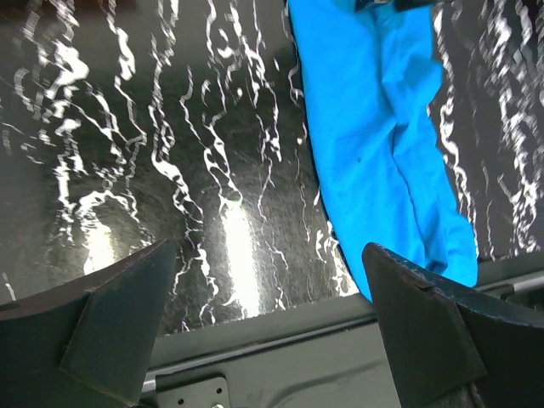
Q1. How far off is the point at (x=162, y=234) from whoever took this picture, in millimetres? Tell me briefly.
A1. The range from the camera to the point at (x=162, y=234) is 350 mm.

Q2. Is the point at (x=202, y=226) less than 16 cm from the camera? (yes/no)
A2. No.

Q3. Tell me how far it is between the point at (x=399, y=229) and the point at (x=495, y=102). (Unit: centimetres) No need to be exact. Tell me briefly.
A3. distance from the point at (x=399, y=229) to the point at (x=495, y=102) is roughly 27 cm

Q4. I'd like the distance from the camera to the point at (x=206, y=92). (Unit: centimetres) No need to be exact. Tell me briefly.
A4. The point at (x=206, y=92) appears at a camera distance of 37 cm.

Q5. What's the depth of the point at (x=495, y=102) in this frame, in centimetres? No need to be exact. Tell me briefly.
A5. From where the picture was taken, the point at (x=495, y=102) is about 50 cm away.

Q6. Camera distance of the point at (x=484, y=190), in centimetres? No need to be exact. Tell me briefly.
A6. The range from the camera to the point at (x=484, y=190) is 49 cm.

